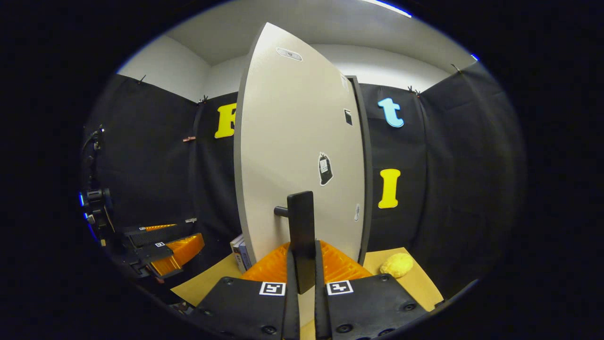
In three-dimensional space, how far apart are point [413, 230] and the dark vertical door handle at [301, 236], in cm? Roughly is fine. Answer in JSON.
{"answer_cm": 106}
Can you see whether the dark vertical door handle at [301, 236] or point [186, 102] is farther from the camera? Answer in JSON.
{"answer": "point [186, 102]"}
please estimate depth for point [413, 230]
[cm] Roughly is fine. Answer in JSON.
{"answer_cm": 75}
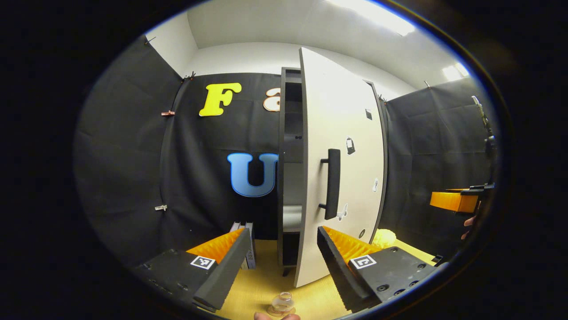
In three-dimensional space, how far apart are point [259, 104] and point [191, 120], in cm? Roughly is fine. Answer in JSON.
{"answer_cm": 49}
Can you see whether point [344, 258] or point [259, 104] is farther from the camera? Answer in JSON.
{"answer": "point [259, 104]"}
please estimate depth for point [173, 170]
[cm] Roughly is fine. Answer in JSON.
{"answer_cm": 74}
